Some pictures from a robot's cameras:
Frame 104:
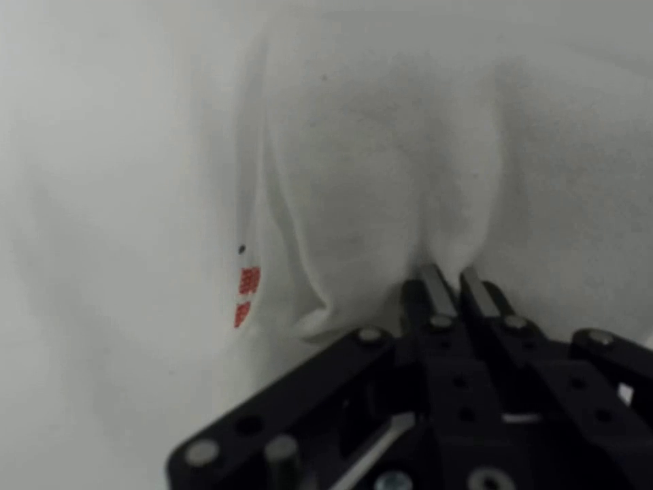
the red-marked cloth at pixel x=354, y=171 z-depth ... 6.3 in
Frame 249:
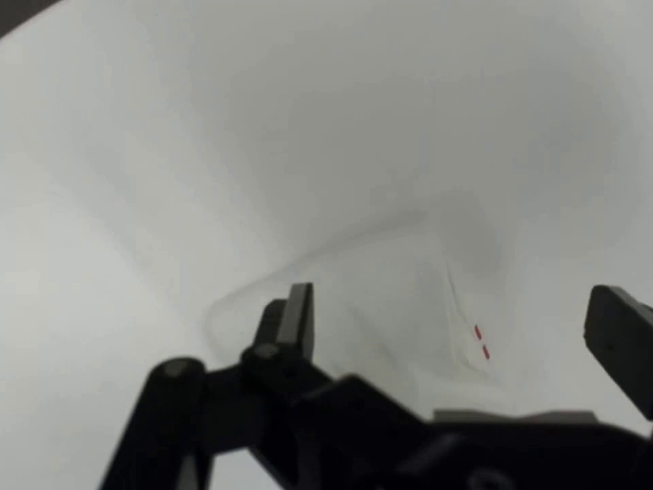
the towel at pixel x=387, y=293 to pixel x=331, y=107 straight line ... 4.7 in
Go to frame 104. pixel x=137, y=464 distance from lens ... 8.7 in
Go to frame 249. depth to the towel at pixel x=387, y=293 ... 12.4 in
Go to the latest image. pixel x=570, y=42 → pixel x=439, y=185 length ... 4.1 in
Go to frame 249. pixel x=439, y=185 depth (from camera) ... 11.5 in
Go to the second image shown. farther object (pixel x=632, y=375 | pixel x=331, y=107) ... pixel x=331, y=107
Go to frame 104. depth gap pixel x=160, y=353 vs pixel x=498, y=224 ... 1.8 in
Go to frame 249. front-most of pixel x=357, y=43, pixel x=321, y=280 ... pixel x=357, y=43
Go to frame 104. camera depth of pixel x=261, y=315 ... 7.1 in
